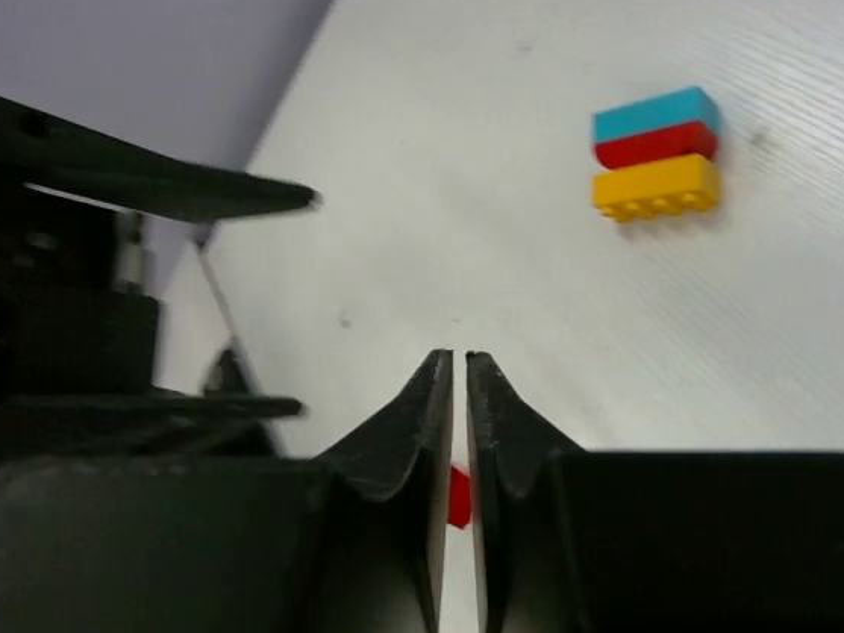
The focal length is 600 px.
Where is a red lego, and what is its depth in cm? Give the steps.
Pixel: (684, 138)
Endpoints: (594, 152), (716, 138)
Size in the image = √((716 - 594)² + (152 - 138)²) = 123 px
Real size ≈ 6.5 cm
Distance = focal length · real size / size in the image = 600 · 6.5 / 123 = 31.7 cm
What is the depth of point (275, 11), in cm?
65.7
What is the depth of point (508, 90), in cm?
44.2
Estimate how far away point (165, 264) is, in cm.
78.3
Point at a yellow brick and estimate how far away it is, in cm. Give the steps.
Pixel: (678, 183)
Endpoints: (593, 197), (718, 179)
Size in the image = √((718 - 593)² + (197 - 179)²) = 126 px
Real size ≈ 6.6 cm
Distance = focal length · real size / size in the image = 600 · 6.6 / 126 = 31.4 cm
